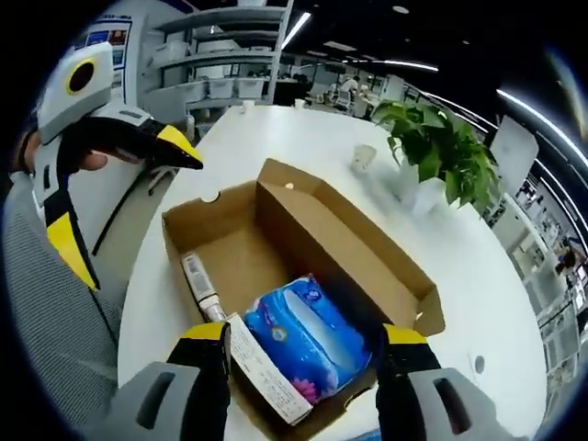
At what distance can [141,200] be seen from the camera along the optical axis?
1378 mm

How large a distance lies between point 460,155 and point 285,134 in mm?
632

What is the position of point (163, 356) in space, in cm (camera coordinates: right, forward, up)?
(-17.4, 16.0, -15.0)

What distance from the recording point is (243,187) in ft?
0.885

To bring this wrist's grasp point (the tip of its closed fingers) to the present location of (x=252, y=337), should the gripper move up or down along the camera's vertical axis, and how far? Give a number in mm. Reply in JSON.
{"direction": "down", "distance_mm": 38}

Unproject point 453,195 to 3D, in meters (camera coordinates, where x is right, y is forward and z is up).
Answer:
(0.350, 0.349, 0.097)

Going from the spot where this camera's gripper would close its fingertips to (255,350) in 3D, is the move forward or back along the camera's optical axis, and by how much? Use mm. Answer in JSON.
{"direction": "forward", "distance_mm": 22}

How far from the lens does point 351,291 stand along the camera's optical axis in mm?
197

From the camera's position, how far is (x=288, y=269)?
0.941 feet

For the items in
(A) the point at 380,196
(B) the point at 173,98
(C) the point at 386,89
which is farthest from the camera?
(C) the point at 386,89

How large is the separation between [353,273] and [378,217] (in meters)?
0.265

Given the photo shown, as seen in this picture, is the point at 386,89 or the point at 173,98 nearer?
the point at 173,98

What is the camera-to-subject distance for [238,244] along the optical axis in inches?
11.82

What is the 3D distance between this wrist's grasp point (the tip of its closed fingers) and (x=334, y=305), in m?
0.082

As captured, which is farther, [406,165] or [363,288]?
[406,165]

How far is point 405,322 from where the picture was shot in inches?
6.95

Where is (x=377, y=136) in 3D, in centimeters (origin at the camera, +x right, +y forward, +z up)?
(45.2, 102.6, 62.0)

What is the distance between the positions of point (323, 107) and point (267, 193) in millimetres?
4926

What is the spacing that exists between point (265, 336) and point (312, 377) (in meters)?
0.062

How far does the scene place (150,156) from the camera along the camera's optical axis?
11.1cm

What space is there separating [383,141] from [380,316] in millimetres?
1112

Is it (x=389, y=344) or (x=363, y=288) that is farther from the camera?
(x=363, y=288)

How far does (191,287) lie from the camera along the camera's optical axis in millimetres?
211

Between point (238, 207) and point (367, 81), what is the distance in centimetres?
601.6

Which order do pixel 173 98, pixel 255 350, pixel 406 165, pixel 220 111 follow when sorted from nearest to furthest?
1. pixel 255 350
2. pixel 406 165
3. pixel 173 98
4. pixel 220 111

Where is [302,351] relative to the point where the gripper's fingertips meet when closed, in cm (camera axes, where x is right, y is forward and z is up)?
(-1.2, 3.1, -5.1)

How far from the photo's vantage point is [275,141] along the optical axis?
63.2 cm
